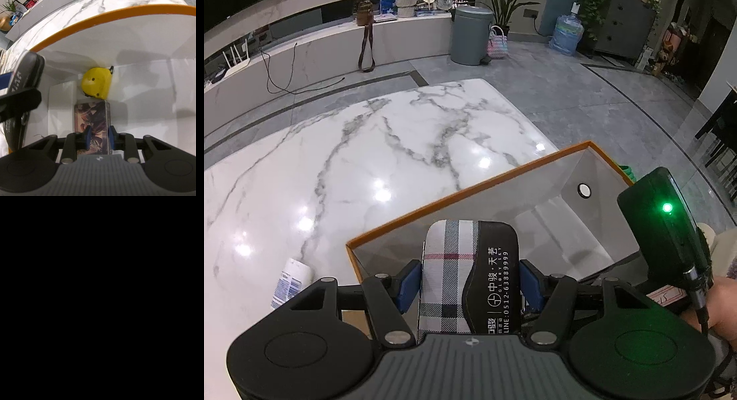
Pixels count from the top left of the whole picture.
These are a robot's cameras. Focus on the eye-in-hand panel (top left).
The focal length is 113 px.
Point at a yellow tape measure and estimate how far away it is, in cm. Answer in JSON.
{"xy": [97, 83], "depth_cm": 18.7}
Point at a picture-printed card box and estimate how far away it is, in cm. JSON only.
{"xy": [92, 116], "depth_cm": 17.4}
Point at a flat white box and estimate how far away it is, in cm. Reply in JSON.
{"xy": [62, 105], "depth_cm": 19.5}
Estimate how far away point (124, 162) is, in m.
0.05
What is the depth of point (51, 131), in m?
0.19
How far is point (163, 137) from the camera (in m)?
0.15
